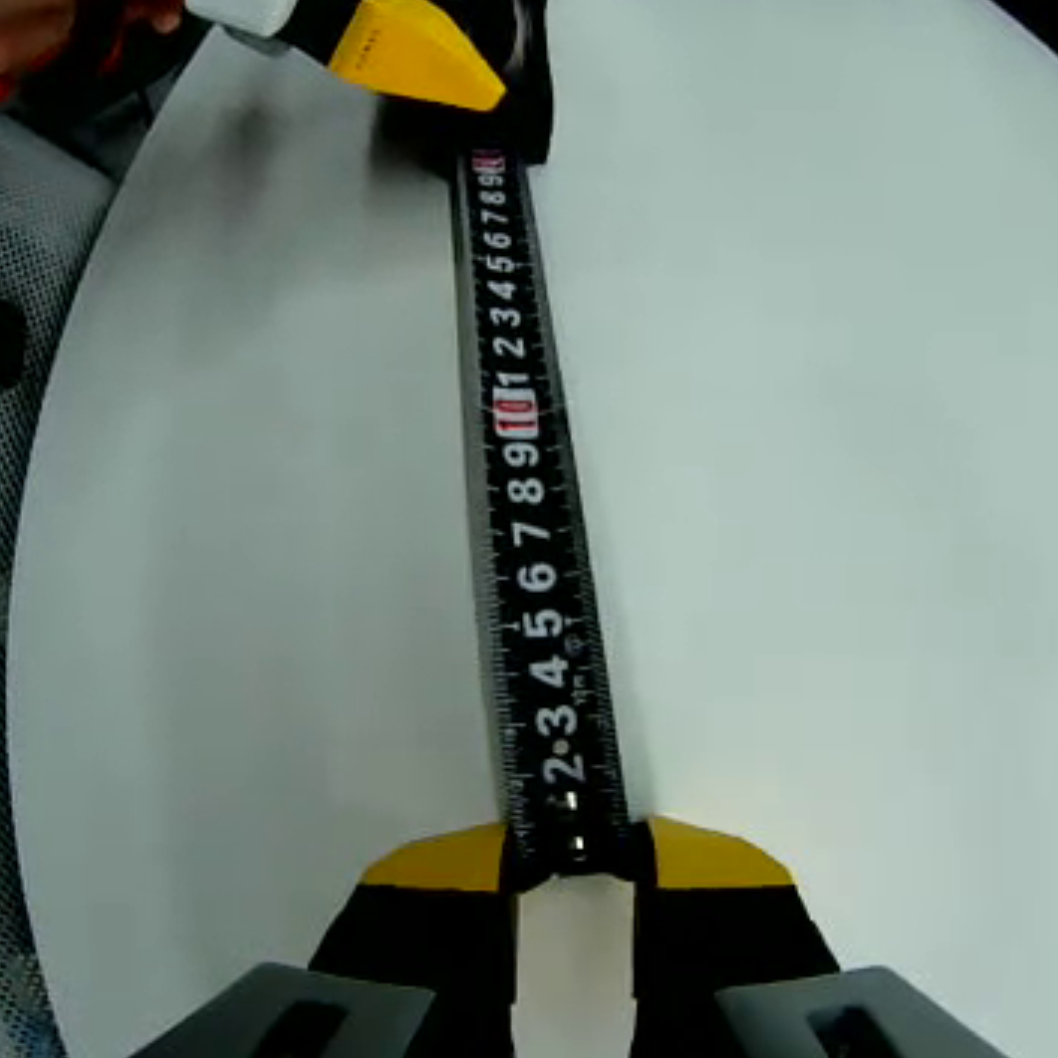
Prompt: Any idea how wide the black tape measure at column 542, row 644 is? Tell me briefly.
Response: Roughly 2.2cm.

